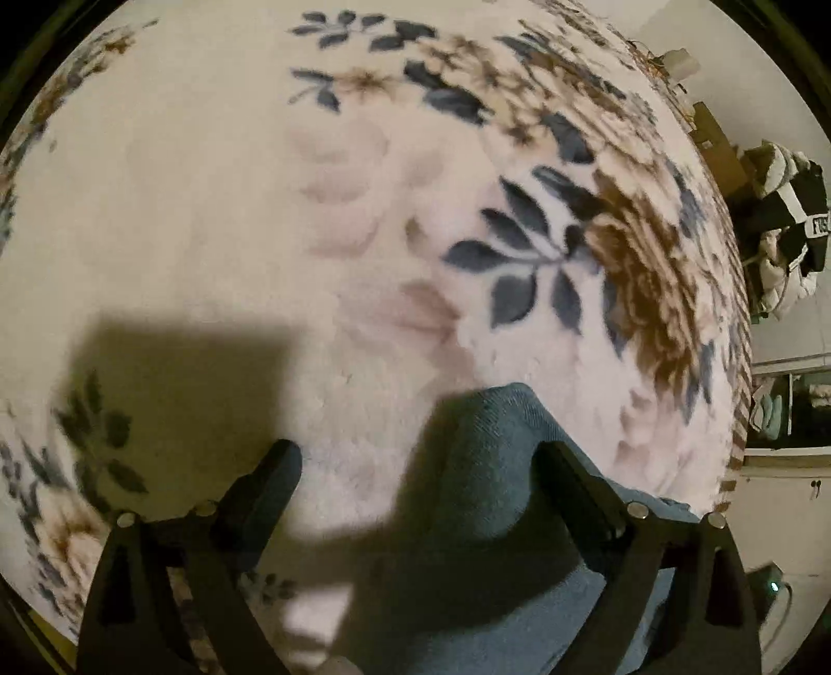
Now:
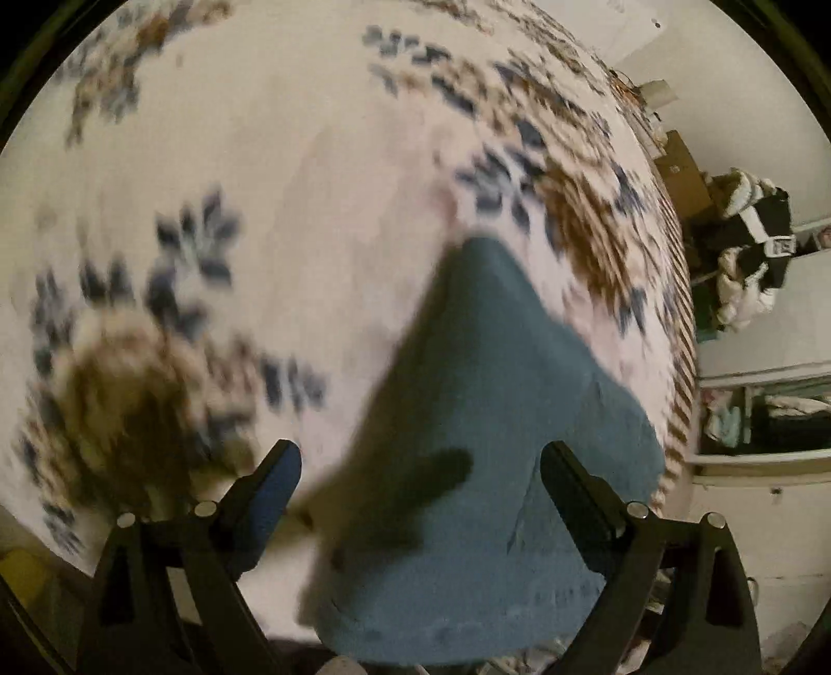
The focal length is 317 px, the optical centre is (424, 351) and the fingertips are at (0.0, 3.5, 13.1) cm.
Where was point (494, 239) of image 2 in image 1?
[516, 382]
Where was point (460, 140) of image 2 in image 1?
[458, 172]
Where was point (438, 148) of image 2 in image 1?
[415, 201]
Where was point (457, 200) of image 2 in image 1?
[455, 307]
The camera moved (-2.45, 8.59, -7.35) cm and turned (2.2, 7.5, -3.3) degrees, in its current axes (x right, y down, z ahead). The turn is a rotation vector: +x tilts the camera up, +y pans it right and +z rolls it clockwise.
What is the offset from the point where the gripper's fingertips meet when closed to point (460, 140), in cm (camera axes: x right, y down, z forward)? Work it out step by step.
Same point in image 1: (458, 172)
Lens distortion: too large to triangulate
Estimated depth: about 19.7 cm
Right of the camera: about 2.7 cm
Down from the camera: about -15.7 cm
Offset = (right, down, depth) - fingertips = (2.7, -15.7, 19.7) - (0.0, 3.5, 13.1) = (2.7, -19.2, 6.6) cm
If I closed now, would that point be between the fingertips? no
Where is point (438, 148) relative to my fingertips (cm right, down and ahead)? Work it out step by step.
Same point in image 1: (415, 201)
Lens distortion: too large to triangulate
Estimated depth: about 18.6 cm
Right of the camera: about 1.0 cm
Down from the camera: about -13.9 cm
Offset = (right, down, depth) - fingertips = (1.0, -13.9, 18.6) - (0.0, 3.5, 13.1) = (1.0, -17.4, 5.5) cm
If I closed now, would that point be between the fingertips? no
